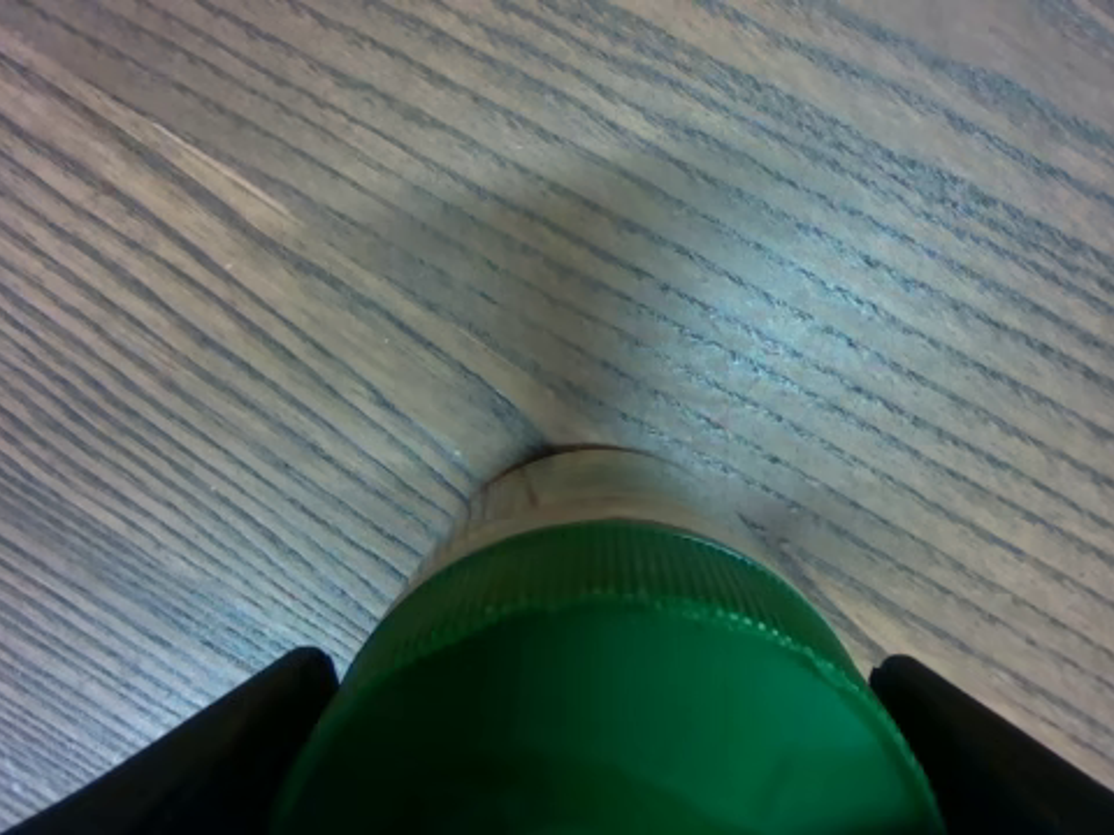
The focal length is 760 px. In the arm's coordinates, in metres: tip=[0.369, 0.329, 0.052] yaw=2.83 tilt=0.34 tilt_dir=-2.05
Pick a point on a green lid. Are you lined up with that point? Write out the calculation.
Green lid: at (604, 685)
Going straight down, the gripper lands at: (609, 690)
Offset right in the picture ≈ -0.002 m
Offset up in the picture ≈ 0.014 m
Picture right, in the arm's axes = (cos(yaw), sin(yaw)) = (cos(2.83), sin(2.83)) = (-0.952, 0.307)
Picture up, in the arm's axes = (-sin(yaw), cos(yaw)) = (-0.307, -0.952)
Move = offset right × picture right + offset up × picture up = -0.002 × (-0.952, 0.307) + 0.014 × (-0.307, -0.952) = (-0.002, -0.014) m
Goal = tip + move = (0.369, 0.329) + (-0.002, -0.014) = (0.367, 0.315) m
Length of the move = √((-0.002)² + (-0.014)²) = 0.014 m
Lined up (within 0.02 m)? 0.014 < 0.02, so yes
